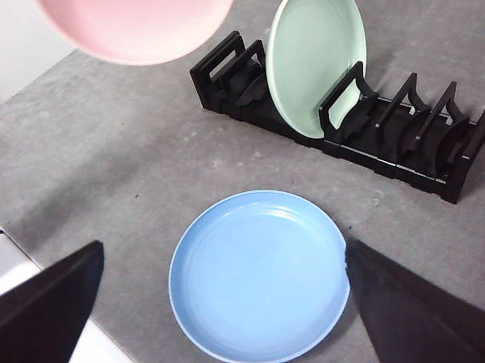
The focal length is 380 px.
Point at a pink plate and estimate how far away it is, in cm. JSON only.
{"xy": [130, 4], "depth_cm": 37.4}
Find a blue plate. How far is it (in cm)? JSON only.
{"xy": [260, 270], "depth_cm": 42.5}
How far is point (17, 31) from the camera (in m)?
1.439
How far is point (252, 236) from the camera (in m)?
0.455
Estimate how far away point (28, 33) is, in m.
1.475
